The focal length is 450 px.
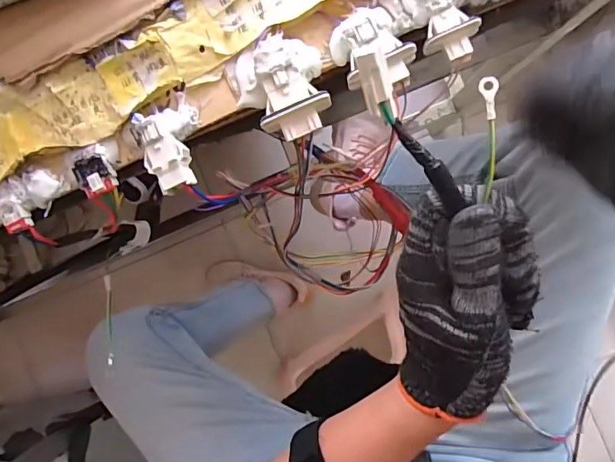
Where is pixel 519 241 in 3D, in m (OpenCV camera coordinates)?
(0.108, 0.005, 0.235)

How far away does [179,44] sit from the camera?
0.28 metres

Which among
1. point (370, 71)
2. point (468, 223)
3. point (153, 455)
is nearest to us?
point (370, 71)

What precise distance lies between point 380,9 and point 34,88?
0.22 metres

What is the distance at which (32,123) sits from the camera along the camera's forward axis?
0.29m

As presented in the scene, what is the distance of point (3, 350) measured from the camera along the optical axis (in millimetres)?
1097

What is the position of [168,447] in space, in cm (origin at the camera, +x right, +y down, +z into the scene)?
(-17.5, 27.0, 56.7)

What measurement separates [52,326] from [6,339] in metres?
0.11

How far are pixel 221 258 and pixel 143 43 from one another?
2.768ft

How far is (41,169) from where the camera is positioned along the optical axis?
28.8 cm

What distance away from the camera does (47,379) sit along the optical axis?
119.1 cm

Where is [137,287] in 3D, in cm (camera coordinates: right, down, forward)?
(-44.7, 14.8, 118.0)

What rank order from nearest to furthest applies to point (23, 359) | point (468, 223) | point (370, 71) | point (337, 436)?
point (370, 71) → point (468, 223) → point (337, 436) → point (23, 359)

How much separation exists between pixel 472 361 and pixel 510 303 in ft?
0.12

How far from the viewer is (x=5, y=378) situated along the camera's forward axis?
1110mm

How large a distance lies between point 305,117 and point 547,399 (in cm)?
36.8

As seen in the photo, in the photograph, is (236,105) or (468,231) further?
(236,105)

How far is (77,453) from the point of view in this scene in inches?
29.98

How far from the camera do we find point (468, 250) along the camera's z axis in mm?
219

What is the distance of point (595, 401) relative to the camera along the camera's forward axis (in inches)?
41.55

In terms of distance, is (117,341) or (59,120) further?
(117,341)

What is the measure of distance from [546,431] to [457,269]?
1.069 feet

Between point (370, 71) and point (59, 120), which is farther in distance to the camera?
point (59, 120)
